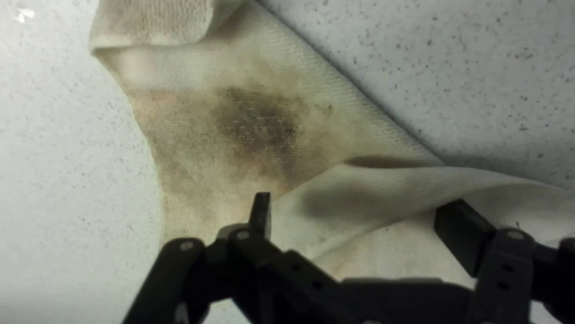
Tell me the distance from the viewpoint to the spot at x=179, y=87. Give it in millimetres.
193
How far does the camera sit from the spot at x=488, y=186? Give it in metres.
0.161
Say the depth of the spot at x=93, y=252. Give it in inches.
12.6
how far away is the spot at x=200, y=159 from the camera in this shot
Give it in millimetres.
214
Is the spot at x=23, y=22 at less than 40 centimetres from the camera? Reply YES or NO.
YES
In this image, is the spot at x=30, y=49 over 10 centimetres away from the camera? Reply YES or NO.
YES
